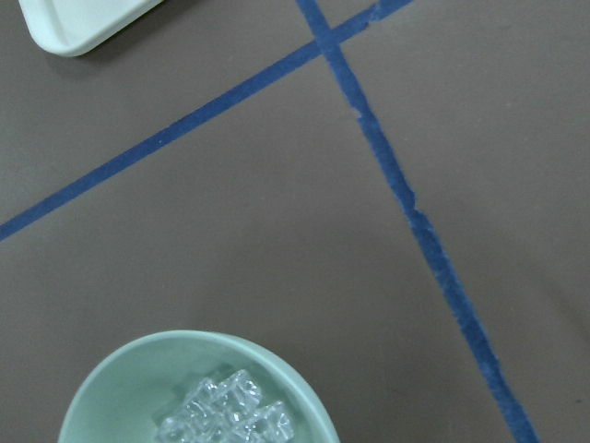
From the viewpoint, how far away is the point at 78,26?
279 millimetres

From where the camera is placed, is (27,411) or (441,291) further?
(27,411)

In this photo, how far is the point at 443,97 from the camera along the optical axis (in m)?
0.22

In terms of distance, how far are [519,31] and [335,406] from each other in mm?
209

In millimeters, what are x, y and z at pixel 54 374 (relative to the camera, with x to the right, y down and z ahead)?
(-152, 97, 267)

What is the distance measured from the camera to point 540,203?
0.660ft

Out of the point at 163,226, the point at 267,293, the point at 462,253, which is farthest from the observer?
the point at 163,226

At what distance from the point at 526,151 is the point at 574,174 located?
2.3 centimetres

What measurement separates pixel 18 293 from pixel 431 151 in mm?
272

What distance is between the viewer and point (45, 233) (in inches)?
10.93

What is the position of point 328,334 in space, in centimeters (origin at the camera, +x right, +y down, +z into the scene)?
(1.7, 6.0, 22.3)

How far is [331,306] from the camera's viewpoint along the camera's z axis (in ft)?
0.73

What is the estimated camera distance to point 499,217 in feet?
0.67

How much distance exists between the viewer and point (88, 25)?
0.28m

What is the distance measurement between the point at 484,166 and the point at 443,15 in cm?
8.2

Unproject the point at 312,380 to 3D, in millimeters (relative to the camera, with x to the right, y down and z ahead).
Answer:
(9, 84, 223)

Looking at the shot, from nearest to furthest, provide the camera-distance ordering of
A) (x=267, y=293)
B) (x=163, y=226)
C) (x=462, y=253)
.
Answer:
1. (x=462, y=253)
2. (x=267, y=293)
3. (x=163, y=226)

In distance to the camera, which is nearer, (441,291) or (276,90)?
(441,291)

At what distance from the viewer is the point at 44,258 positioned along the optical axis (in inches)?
10.88

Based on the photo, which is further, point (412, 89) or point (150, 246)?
point (150, 246)

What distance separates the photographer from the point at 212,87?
0.25 m

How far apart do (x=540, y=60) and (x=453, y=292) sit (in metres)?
0.12

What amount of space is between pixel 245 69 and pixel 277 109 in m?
0.03
